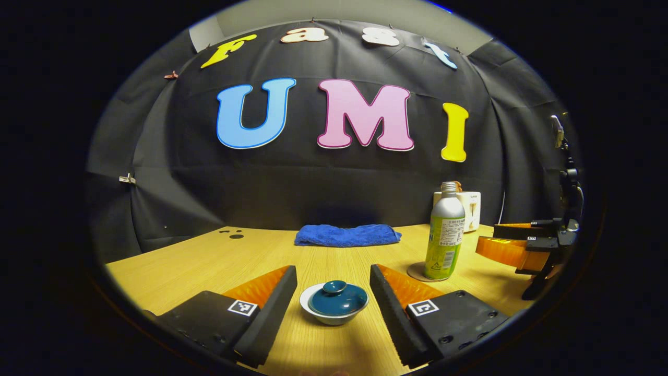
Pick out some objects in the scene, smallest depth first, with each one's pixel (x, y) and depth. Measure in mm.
blue lidded bowl: [332, 302], 117 mm
green bottle: [448, 218], 204 mm
round coaster: [415, 270], 263 mm
blue towel: [324, 235], 508 mm
blue letter: [231, 132], 511 mm
pink letter: [344, 100], 526 mm
yellow letter: [453, 151], 562 mm

